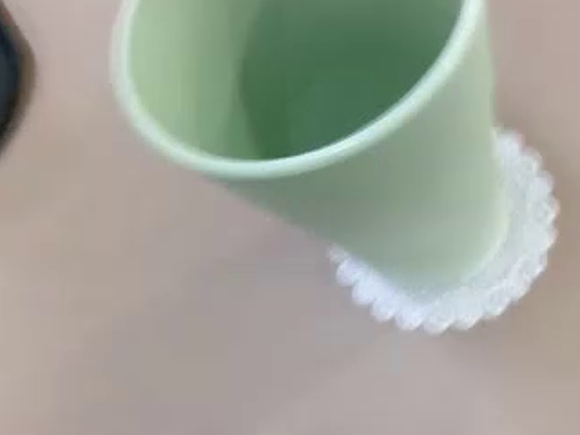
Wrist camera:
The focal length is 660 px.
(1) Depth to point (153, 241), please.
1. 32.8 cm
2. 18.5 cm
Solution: 1.
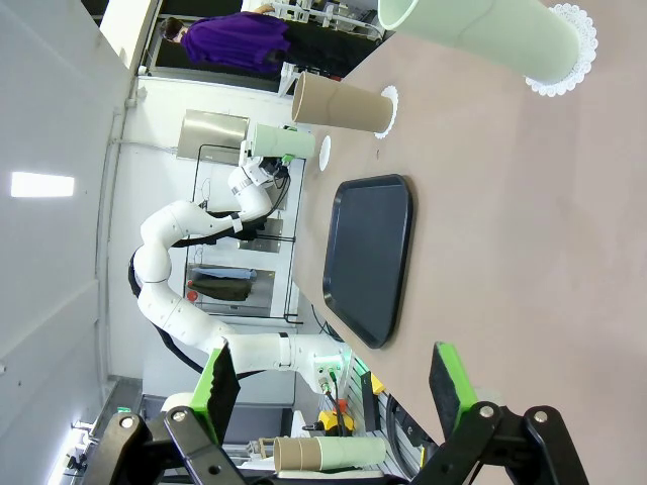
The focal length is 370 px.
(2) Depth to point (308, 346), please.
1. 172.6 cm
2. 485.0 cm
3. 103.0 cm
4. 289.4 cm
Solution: 3.
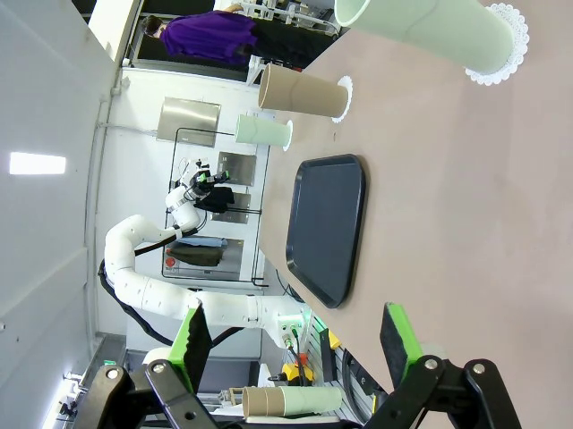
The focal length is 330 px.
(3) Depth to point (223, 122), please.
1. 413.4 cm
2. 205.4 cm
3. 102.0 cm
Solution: 1.
